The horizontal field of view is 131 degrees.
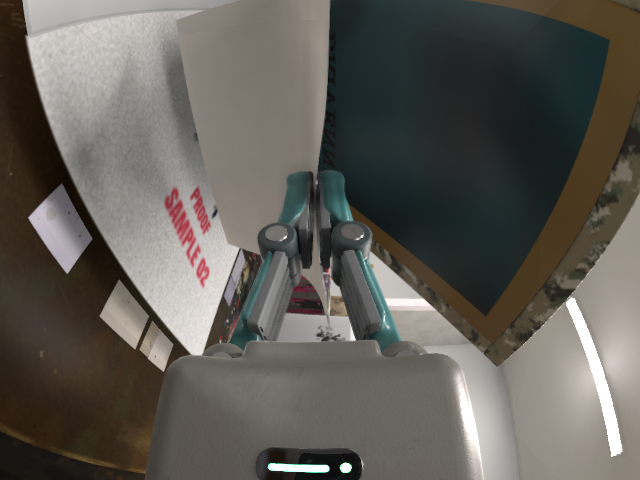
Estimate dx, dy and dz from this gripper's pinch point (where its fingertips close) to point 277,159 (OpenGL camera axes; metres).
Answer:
(-0.025, 0.036, -0.038)

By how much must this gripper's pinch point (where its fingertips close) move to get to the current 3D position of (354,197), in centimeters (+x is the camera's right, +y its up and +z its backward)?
(6.5, 6.1, -36.6)

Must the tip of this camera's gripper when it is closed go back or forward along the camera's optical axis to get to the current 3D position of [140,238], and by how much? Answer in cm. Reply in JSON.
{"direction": "forward", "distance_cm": 5.6}

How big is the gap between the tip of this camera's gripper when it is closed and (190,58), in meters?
0.140

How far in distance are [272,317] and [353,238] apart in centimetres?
3.9

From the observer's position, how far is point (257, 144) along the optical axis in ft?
0.576

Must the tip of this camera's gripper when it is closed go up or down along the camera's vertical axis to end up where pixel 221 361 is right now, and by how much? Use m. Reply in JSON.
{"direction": "down", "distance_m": 0.043}

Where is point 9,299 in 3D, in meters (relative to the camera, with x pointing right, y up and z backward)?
(-0.152, -0.029, -0.074)

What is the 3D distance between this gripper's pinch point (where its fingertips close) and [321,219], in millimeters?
27

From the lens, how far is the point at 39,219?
3.73 inches

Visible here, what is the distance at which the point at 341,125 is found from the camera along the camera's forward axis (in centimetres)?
44.2

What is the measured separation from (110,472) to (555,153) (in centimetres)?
46.0

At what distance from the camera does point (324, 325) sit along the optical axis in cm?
55.7

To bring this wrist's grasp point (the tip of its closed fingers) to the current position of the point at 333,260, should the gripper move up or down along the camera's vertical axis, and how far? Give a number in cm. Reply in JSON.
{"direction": "down", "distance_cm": 2.4}

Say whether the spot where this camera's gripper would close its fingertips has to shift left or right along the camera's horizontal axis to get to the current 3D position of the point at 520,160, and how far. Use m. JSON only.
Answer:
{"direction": "right", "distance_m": 0.200}

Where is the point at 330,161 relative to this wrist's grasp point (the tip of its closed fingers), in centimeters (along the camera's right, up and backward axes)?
(2.2, 13.3, -38.2)

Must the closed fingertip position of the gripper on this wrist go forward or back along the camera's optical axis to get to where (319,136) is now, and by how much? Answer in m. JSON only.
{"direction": "back", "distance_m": 0.032}

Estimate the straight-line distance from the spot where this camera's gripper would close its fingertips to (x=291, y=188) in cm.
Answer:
1.6

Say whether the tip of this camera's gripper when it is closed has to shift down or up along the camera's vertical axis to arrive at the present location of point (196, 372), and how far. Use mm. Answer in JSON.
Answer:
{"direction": "down", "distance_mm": 45}

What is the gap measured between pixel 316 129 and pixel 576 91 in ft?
0.753
